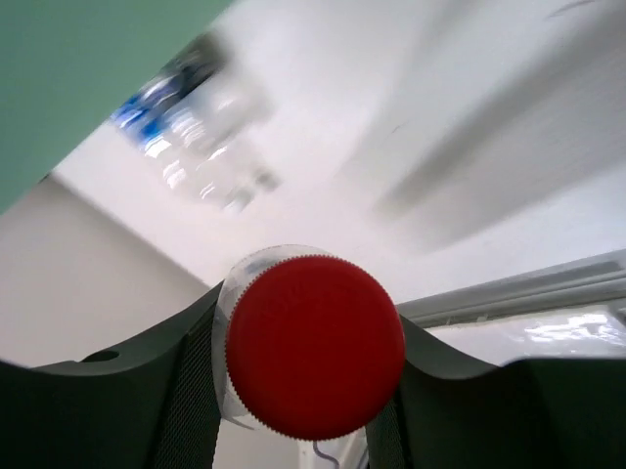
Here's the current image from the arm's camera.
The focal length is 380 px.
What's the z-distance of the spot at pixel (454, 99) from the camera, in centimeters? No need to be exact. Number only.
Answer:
22
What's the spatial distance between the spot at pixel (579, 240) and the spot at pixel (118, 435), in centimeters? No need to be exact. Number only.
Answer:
29
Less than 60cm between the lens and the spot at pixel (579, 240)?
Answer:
Yes.
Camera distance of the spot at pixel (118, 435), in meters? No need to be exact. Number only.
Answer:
0.06
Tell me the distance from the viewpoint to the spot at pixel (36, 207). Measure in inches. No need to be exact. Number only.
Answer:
35
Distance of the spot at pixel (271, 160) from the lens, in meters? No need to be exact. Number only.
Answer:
0.37
